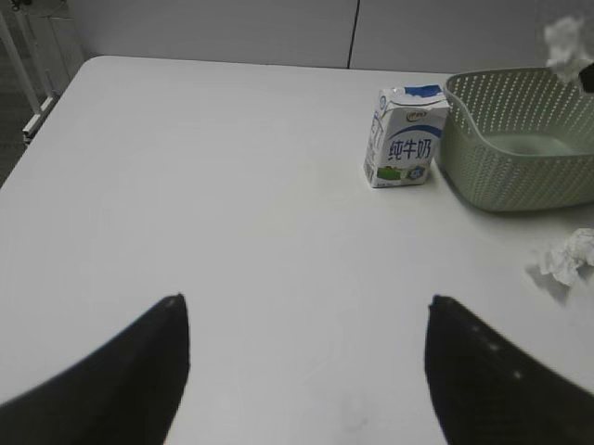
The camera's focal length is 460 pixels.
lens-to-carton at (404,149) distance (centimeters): 46.1
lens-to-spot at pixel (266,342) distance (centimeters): 35.5
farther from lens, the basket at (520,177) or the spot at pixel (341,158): spot at pixel (341,158)
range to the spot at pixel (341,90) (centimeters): 65.0
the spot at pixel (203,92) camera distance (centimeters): 62.7
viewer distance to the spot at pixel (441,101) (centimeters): 43.7
